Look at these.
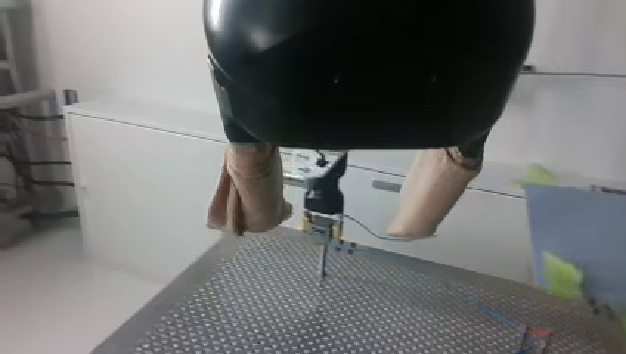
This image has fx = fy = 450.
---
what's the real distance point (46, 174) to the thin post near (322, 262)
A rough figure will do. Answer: That's roughly 1.9 m.
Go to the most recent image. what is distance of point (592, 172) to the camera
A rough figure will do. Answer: Roughly 1.5 m.
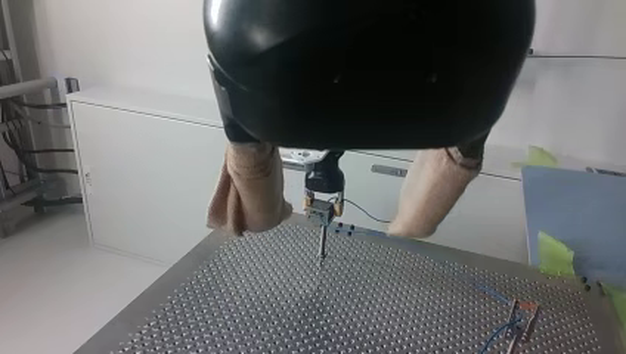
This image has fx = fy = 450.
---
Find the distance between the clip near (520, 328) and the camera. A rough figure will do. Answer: About 0.7 m.
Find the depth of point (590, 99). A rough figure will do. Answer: It's about 1.4 m away.
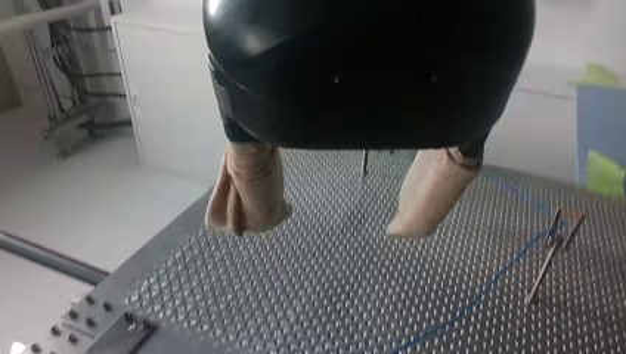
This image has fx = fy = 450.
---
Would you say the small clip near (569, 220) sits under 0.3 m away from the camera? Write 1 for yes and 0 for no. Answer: 0
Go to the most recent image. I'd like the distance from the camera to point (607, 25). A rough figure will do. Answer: It's about 1.4 m away.
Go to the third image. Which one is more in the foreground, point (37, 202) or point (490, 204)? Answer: That's point (490, 204).
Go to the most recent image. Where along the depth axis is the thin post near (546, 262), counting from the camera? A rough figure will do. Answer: It's about 0.6 m away.
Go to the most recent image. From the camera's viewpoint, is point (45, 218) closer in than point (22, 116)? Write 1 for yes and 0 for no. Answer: 1
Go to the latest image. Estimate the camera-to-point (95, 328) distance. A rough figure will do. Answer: Roughly 0.6 m.
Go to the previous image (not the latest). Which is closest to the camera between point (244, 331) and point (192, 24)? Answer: The closer one is point (244, 331).
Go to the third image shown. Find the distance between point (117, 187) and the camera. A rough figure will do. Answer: I'd estimate 2.0 m.
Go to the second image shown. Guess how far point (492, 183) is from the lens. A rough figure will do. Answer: 1.4 m from the camera.
